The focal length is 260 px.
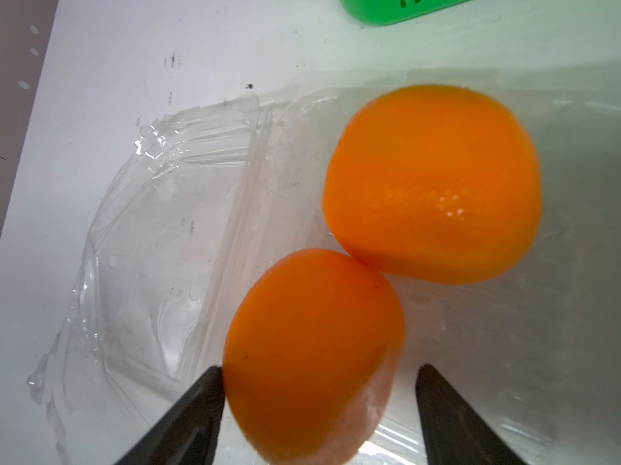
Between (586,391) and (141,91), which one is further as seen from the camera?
(141,91)

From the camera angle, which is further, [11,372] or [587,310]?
[11,372]

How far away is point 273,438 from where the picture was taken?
81mm

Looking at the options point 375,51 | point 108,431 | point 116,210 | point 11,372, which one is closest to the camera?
point 375,51

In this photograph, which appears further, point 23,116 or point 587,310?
point 23,116

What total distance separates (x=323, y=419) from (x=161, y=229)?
18.9 centimetres

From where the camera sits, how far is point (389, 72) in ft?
0.516

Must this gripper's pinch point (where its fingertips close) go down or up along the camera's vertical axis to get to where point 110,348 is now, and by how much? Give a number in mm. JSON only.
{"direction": "down", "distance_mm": 35}

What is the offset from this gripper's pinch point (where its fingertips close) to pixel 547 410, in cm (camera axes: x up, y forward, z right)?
(-2.1, 1.1, 9.5)

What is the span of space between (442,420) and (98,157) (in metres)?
0.330

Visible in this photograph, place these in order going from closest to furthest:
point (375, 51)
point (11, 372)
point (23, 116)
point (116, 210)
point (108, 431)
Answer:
point (375, 51)
point (108, 431)
point (116, 210)
point (11, 372)
point (23, 116)

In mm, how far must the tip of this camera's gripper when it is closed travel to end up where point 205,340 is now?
113

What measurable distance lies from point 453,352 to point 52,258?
349mm

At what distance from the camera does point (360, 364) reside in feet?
0.272

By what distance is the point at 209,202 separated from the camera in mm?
197

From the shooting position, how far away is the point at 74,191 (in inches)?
10.57

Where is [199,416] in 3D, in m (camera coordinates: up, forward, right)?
(-0.050, 0.079, -0.032)

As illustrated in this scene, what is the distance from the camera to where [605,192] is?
0.359ft

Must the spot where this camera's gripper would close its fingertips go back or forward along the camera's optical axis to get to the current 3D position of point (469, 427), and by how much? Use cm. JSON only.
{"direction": "back", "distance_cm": 3.1}

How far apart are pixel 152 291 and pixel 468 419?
213 millimetres

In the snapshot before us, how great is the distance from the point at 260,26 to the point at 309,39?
5.0 centimetres

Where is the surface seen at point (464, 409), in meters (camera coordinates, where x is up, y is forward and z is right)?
(-0.045, 0.070, 0.042)

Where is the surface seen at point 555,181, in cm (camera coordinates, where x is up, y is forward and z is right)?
(2.3, 11.7, 11.5)

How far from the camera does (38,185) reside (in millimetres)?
297

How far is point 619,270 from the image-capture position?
0.104 m

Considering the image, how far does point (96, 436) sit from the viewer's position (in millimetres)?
203

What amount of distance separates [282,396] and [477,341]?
9.5 cm
